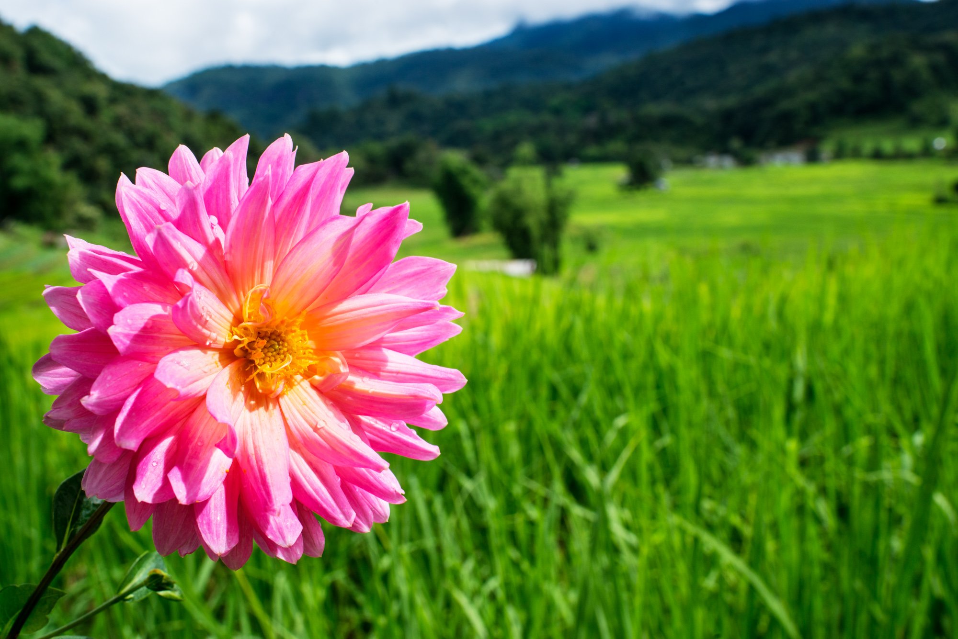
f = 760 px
width across the pink petal located at (360, 319):
0.7 inches.
Euclidean distance the pink petal located at (360, 319) to the green leaf located at (72, 509):
4.3 inches.
deeper of the pink dahlia flower located at (248, 354) and the green leaf located at (72, 509):
The pink dahlia flower.
the yellow flower center located at (272, 345) measured width:
1.0 inches.
the pink petal located at (360, 319) z-depth:
10.8 inches.
the pink dahlia flower located at (248, 354) breadth:
5.7 inches.
